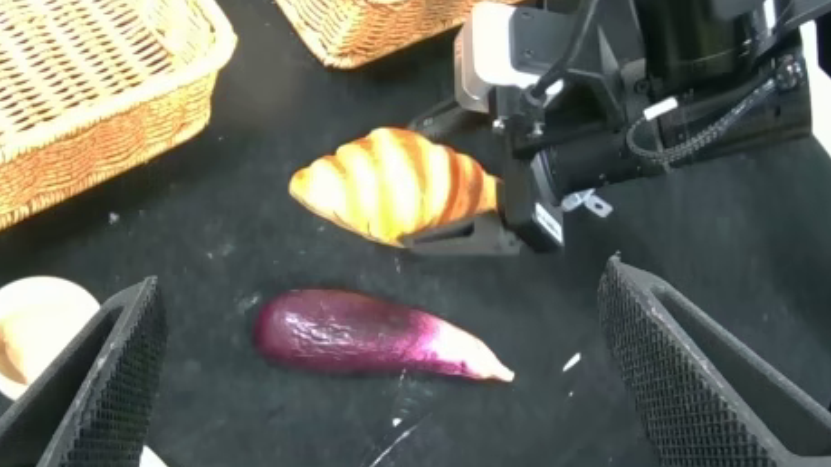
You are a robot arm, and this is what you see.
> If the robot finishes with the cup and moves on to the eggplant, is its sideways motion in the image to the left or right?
Right.
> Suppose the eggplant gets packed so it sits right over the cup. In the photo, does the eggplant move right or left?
Left.
